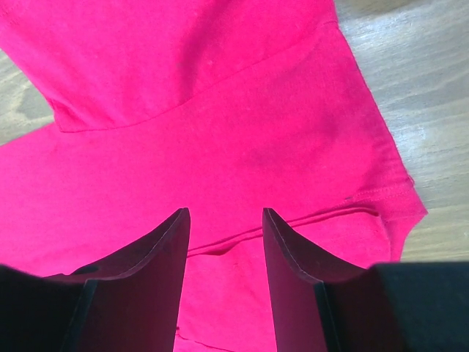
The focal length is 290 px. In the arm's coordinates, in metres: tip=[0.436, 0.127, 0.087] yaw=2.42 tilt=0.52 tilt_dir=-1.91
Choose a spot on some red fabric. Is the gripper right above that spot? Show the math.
Red fabric: pixel (225, 109)
Spot straight below the gripper: (248, 167)
Error right in the picture: about -0.015 m
Error up in the picture: about 0.043 m
Picture right, in the arm's axes = (cos(yaw), sin(yaw)) = (cos(2.42), sin(2.42)) = (-0.751, 0.661)
Picture up, in the arm's axes = (-sin(yaw), cos(yaw)) = (-0.661, -0.751)
Move = error right * picture right + error up * picture up = -0.015 * (-0.751, 0.661) + 0.043 * (-0.661, -0.751) = (-0.017, -0.042) m
New position = tip + move = (0.436, 0.127) + (-0.017, -0.042) = (0.419, 0.085) m
Distance to move = sqrt((-0.017)^2 + (-0.042)^2) = 0.045 m
Lined up (within 0.02 m)? 0.045 >= 0.02, so no
